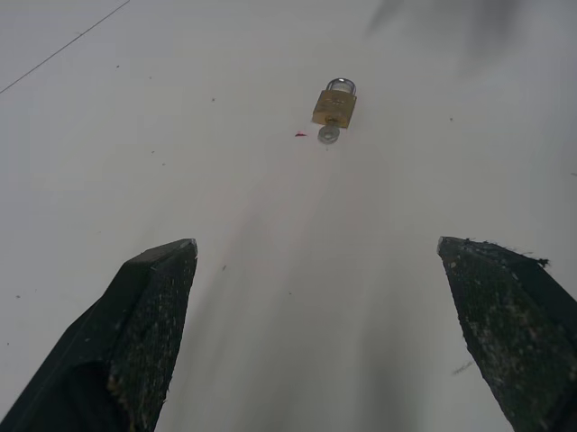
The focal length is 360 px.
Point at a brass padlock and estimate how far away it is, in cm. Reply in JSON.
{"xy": [335, 105], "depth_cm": 22.4}
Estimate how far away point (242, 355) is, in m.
0.156
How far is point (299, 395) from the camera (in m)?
0.146
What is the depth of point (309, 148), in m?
0.221
